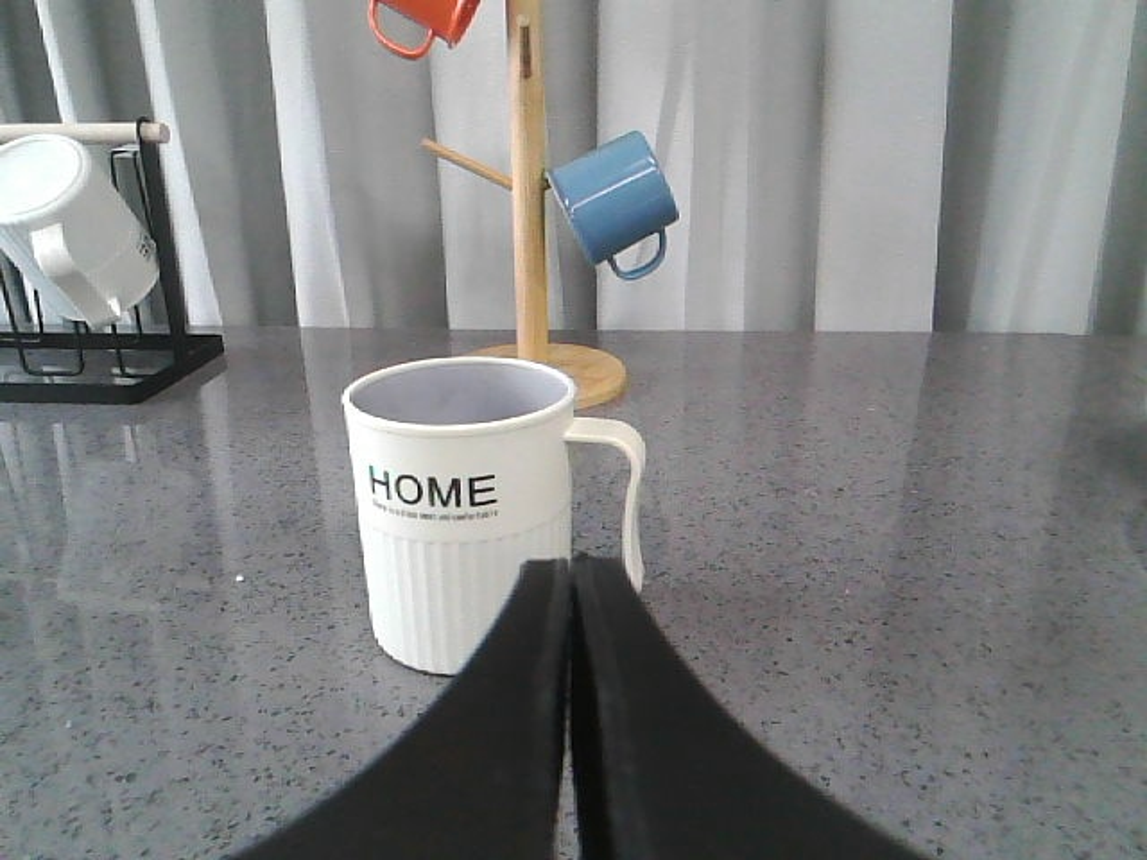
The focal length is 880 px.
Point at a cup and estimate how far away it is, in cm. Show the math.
Pixel: (615, 197)
Edge pixels: (576, 232), (669, 188)
Size in the image = √((669 - 576)² + (232 - 188)²) = 103 px
Physical size ≈ 6.5 cm
Depth = focal length × physical size / size in the image = 880 × 6.5 / 103 = 55.5 cm
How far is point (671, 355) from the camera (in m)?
0.673
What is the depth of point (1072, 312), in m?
0.710
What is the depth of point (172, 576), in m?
0.383
